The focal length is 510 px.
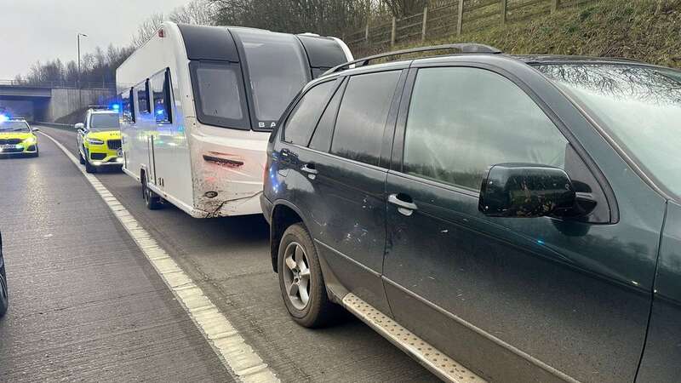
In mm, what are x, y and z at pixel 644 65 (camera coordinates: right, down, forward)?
(1591, -656, 2641)

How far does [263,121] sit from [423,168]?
4151mm

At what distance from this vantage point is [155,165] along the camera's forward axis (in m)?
7.97

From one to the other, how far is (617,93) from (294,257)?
2548 mm

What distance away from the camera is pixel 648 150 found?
1.87 meters

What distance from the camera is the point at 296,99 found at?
432cm

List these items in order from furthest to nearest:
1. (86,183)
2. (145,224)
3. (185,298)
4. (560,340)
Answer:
(86,183), (145,224), (185,298), (560,340)

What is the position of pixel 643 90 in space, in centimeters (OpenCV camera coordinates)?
(139, -46, 232)

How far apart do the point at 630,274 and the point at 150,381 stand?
2.70 meters

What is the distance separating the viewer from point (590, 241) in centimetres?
172

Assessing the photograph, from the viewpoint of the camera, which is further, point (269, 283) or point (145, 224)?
point (145, 224)

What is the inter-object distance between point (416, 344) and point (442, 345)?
176mm

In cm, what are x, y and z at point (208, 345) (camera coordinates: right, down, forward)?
(-93, 107, 353)

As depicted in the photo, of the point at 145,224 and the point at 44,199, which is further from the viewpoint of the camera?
the point at 44,199

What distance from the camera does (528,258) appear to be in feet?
6.28

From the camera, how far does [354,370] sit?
318 centimetres

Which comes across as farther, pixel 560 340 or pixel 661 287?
pixel 560 340

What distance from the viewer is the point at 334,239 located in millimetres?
3270

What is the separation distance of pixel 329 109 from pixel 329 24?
2381 centimetres

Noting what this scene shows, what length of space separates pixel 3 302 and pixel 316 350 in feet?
8.57

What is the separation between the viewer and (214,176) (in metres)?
6.00

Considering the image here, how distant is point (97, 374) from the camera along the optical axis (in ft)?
10.4

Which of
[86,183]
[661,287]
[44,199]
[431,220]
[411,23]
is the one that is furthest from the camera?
[411,23]
